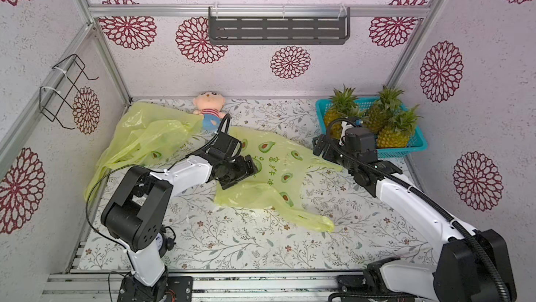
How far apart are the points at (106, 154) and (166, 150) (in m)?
0.237
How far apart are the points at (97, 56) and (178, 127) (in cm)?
43.7
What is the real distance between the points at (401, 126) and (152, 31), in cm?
94.9
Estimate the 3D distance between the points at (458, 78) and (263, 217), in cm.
76.3
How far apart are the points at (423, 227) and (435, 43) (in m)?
0.745
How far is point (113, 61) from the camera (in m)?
1.103
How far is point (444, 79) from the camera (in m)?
0.921
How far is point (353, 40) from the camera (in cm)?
106.8
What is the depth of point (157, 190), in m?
0.488
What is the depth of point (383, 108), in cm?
98.8
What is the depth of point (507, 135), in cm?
70.3
